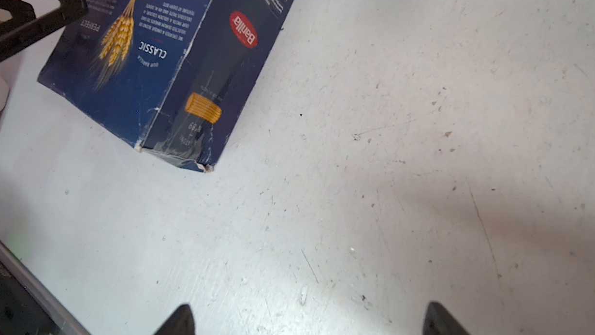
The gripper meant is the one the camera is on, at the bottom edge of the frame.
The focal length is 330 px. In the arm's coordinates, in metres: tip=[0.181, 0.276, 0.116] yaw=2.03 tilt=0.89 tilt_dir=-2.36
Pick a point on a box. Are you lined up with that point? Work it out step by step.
Box: pixel (180, 12)
Going straight down, the gripper lands at: (376, 297)
Offset right in the image ≈ -0.103 m
Offset up in the image ≈ 0.159 m
Image right, in the arm's axes = (cos(yaw), sin(yaw)) = (cos(2.03), sin(2.03)) = (-0.443, 0.896)
Image up, in the arm's axes = (-sin(yaw), cos(yaw)) = (-0.896, -0.443)
Move = offset right × image right + offset up × image up = -0.103 × (-0.443, 0.896) + 0.159 × (-0.896, -0.443) = (-0.097, -0.163) m
New position = tip + move = (0.181, 0.276) + (-0.097, -0.163) = (0.084, 0.113) m
Length of the move = √((-0.097)² + (-0.163)²) = 0.190 m
Lined up (within 0.02 m)? 0.190 ≥ 0.02, so no
